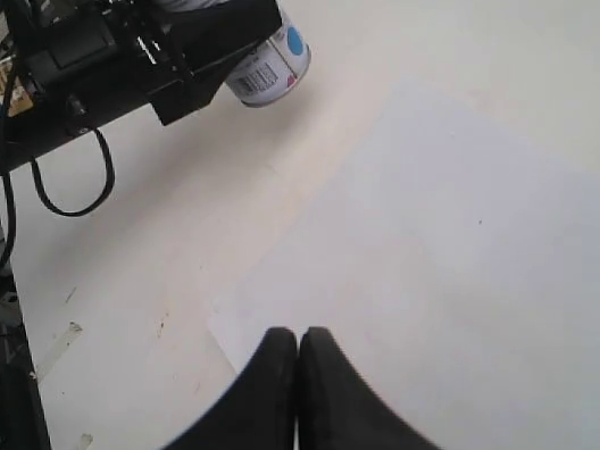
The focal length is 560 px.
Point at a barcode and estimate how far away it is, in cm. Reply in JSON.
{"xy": [261, 78], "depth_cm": 39.0}
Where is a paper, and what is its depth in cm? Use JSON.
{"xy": [476, 272], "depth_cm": 31.8}
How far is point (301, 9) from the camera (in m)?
0.534
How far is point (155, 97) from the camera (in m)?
0.367
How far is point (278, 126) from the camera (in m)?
0.481
